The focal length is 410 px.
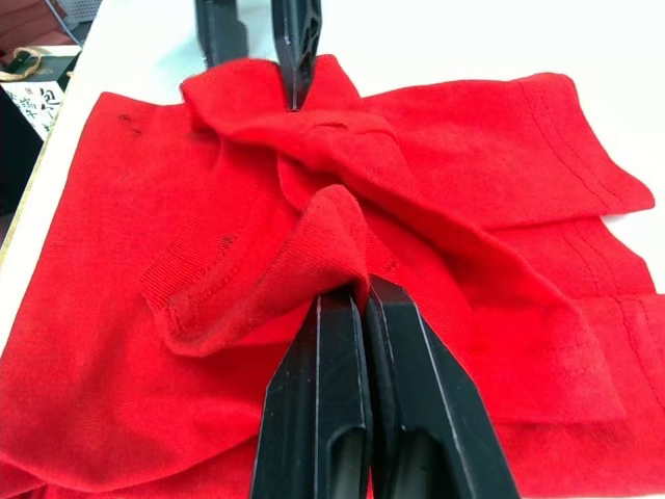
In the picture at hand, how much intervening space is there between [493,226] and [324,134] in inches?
2.64

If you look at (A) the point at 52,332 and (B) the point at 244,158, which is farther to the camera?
(B) the point at 244,158

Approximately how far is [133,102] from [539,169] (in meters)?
0.18

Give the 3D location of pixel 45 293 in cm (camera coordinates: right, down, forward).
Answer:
(-9.1, 1.4, 12.7)

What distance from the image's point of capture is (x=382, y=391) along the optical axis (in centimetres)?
6.1

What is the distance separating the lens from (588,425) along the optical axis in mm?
103

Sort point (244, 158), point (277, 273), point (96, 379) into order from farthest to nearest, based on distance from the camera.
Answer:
point (244, 158) → point (96, 379) → point (277, 273)

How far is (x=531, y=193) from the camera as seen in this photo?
153mm

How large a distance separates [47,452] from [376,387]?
0.09 meters

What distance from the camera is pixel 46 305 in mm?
124

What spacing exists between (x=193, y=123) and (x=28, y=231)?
82 mm

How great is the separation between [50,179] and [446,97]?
18.7 cm

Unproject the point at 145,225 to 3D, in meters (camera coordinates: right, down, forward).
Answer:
(-0.068, -0.009, 0.146)

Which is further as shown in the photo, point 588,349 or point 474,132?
point 474,132

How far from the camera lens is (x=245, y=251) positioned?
0.13m

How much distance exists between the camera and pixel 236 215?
0.14 metres

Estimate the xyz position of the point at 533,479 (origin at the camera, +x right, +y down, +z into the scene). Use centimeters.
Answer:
(4.9, 5.6, 9.9)

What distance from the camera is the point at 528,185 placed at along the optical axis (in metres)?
0.16

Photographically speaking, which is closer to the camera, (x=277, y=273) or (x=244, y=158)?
(x=277, y=273)

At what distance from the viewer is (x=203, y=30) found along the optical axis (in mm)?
180

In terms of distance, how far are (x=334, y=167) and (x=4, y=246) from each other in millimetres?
140

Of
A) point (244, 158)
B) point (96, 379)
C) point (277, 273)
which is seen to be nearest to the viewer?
point (277, 273)

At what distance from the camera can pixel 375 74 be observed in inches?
8.78
